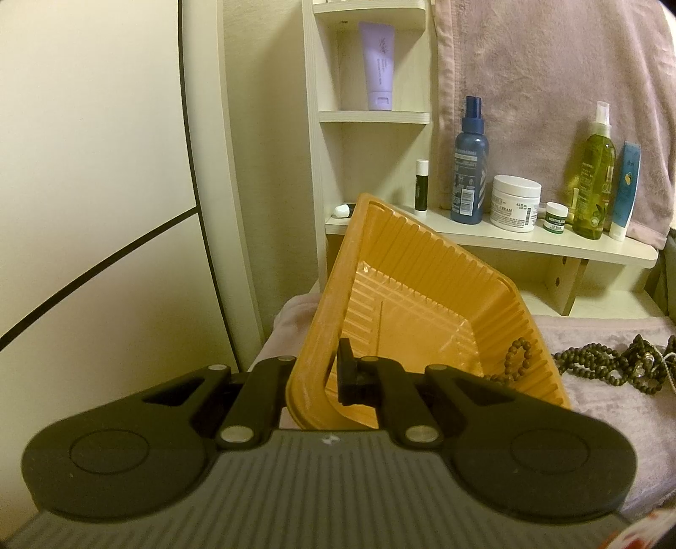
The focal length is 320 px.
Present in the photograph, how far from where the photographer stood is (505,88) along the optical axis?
31.9cm

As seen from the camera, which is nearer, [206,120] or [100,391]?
[100,391]

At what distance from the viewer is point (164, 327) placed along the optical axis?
43.8cm

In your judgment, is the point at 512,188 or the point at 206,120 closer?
the point at 512,188

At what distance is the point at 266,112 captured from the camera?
1.506 feet

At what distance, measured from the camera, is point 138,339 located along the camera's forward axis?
391 mm

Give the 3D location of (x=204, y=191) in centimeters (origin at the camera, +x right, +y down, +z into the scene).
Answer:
(-21.1, -13.1, 48.3)

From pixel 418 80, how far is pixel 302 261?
1.167 ft

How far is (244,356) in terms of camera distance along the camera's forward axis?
2.058 feet

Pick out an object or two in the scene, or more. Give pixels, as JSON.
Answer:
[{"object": "bead bracelet", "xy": [517, 359]}, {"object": "orange tray", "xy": [405, 270]}]

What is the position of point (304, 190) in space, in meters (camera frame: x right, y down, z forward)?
(-0.043, -0.128, 0.496)

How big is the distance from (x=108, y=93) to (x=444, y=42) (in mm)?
449

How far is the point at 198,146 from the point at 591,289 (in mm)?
725

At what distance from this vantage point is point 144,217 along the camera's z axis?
1.267ft

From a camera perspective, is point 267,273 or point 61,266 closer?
point 61,266

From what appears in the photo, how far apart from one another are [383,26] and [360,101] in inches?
4.85

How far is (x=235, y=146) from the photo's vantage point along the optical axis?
1.624ft

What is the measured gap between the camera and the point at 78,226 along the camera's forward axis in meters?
0.288
